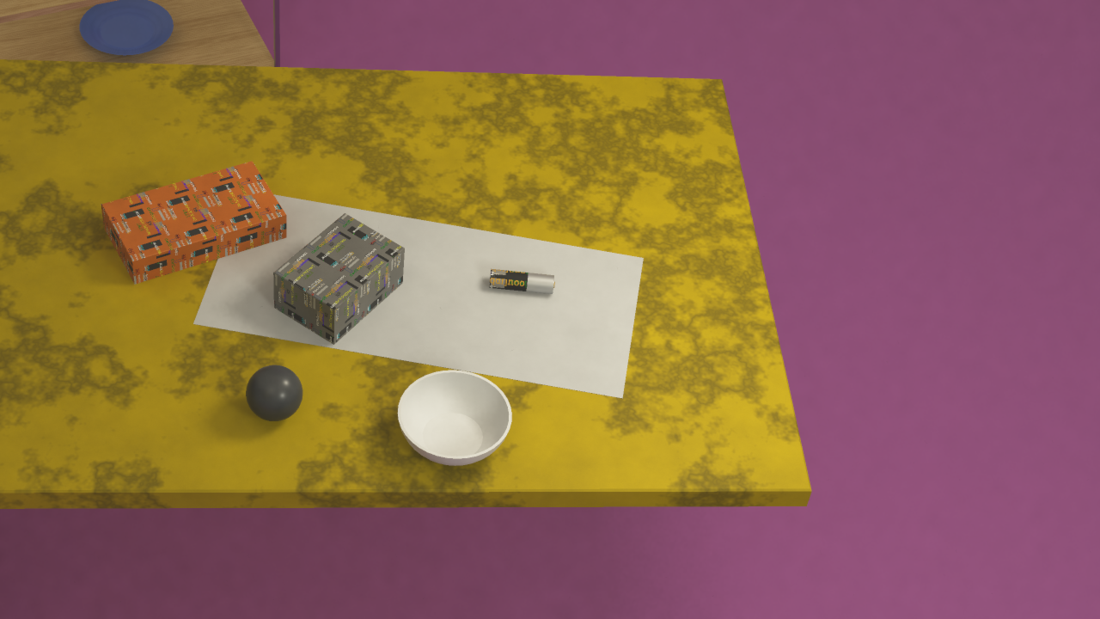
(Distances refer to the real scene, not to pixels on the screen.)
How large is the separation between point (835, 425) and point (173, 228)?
122.2 cm

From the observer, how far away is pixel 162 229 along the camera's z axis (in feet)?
6.352

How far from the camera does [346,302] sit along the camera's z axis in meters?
1.873

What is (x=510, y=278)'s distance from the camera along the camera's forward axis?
1.963 meters

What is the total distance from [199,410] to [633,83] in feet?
2.392

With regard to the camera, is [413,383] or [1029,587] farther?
[1029,587]

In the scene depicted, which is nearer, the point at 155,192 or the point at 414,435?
the point at 414,435

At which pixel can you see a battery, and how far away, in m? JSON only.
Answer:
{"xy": [522, 281], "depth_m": 1.964}

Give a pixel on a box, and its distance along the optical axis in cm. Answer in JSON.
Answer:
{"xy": [193, 222], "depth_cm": 194.9}

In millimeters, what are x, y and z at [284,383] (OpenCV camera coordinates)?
(-264, 74, 1787)

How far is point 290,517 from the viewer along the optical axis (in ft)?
8.398

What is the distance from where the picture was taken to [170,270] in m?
1.940

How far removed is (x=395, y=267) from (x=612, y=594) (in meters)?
0.783

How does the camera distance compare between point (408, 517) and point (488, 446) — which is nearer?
point (488, 446)

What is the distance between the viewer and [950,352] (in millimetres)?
2910

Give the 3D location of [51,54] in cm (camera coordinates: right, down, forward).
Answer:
(-87.6, -44.8, 316.4)

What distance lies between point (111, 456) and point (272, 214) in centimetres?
34.2

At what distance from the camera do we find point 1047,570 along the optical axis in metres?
2.631

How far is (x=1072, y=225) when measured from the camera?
314.6cm
